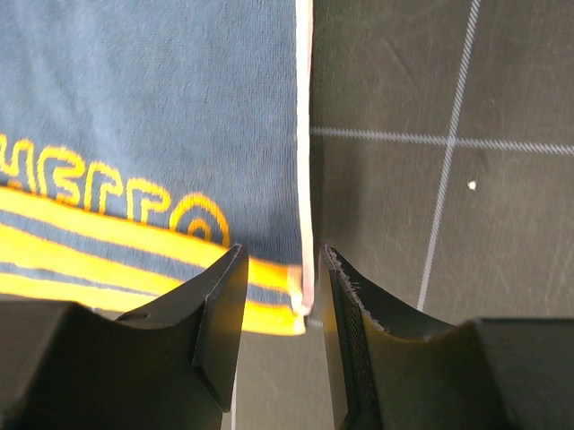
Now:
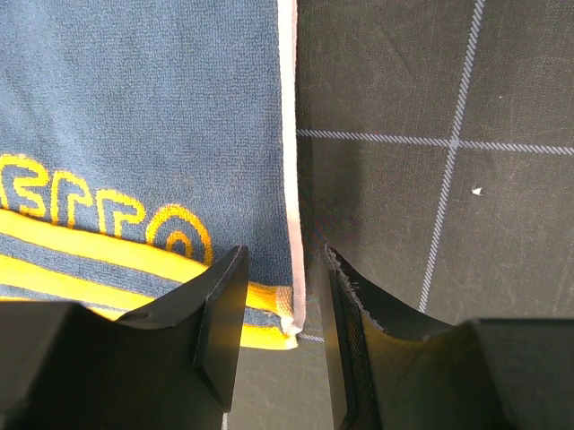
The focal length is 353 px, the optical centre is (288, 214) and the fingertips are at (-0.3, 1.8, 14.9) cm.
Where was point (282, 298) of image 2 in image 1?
[293, 277]
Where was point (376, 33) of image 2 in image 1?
[381, 44]
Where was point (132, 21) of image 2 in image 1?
[168, 31]
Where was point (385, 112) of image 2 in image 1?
[389, 113]
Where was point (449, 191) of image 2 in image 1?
[447, 185]
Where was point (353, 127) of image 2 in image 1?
[361, 126]
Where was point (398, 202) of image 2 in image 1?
[401, 194]
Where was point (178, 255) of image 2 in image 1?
[199, 240]
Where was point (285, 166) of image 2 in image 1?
[299, 159]
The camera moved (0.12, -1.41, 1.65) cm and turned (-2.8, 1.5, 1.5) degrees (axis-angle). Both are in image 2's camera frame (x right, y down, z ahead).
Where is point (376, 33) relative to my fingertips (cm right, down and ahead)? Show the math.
In image 1: (381, 44)
Lens distortion: small
Corrected for the turn = (381, 44) rotated by (2.8, -1.5, -1.5) degrees = (369, 21)
Shift in y = 21 − 33 = -12 px
Pixels from centre = 21 − 214 = -193 px
Depth = (focal length × move down − pixels from centre × move ahead) ÷ shift = (353 × (-1.41) − (-193) × 1.65) ÷ (-12) = (-497.73 − (-318.45)) ÷ (-12) = -179.28 ÷ (-12) = 14.9 cm
Right of the camera = (x − centre x) × depth ÷ focal length = (376 − 288) × 14.9 ÷ 353 = 3.7 cm
Down from the camera = (y − centre y) × depth ÷ focal length = (33 − 214) × 14.9 ÷ 353 = -7.6 cm
From the fingertips = (right, down, depth) − fingertips = (3.7, -7.6, 14.9) − (-0.3, 1.8, 14.9) = (4.0, -9.4, 0.0) cm
Would closing now pinch that exact spot? no
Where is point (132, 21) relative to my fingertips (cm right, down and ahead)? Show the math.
In image 1: (168, 31)
Lens distortion: small
Corrected for the turn = (168, 31) rotated by (2.8, -1.5, -1.5) degrees = (149, 10)
Shift in x = 149 − 132 = 17 px
Pixels from centre = 149 − 288 = -139 px
Depth = (focal length × move right − pixels from centre × move ahead) ÷ shift = (353 × 0.12 − (-139) × 1.65) ÷ 17 = (42.36 − (-229.35)) ÷ 17 = 271.71 ÷ 17 = 16.0 cm
Right of the camera ≈ -7.1 cm
Down from the camera ≈ -9.0 cm
From the fingertips = (right, down, depth) − fingertips = (-7.1, -9.0, 16.0) − (-0.3, 1.8, 14.9) = (-6.8, -10.8, 1.1) cm
Would closing now pinch that exact spot? no
